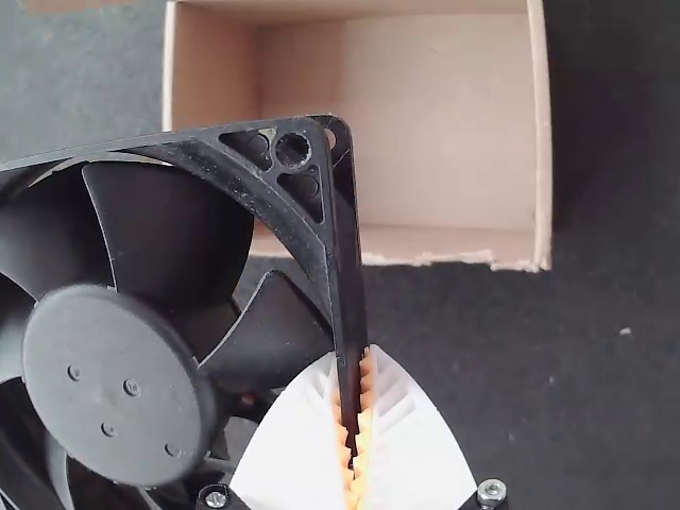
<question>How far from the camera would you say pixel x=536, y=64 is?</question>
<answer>8.2 in</answer>
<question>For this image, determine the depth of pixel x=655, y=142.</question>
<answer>10.7 in</answer>
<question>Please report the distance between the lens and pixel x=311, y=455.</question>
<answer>4.5 in</answer>
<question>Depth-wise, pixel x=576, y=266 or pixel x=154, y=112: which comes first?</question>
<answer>Pixel x=576, y=266</answer>
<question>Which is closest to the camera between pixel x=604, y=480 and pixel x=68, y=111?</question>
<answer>Pixel x=604, y=480</answer>
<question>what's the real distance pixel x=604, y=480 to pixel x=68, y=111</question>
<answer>18.8 in</answer>
